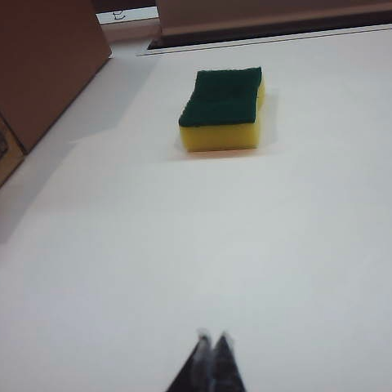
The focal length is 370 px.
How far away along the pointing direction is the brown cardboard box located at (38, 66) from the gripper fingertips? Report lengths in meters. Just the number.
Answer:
0.338
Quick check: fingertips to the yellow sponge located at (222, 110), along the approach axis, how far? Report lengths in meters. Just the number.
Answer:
0.266
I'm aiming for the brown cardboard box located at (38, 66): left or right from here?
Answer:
left
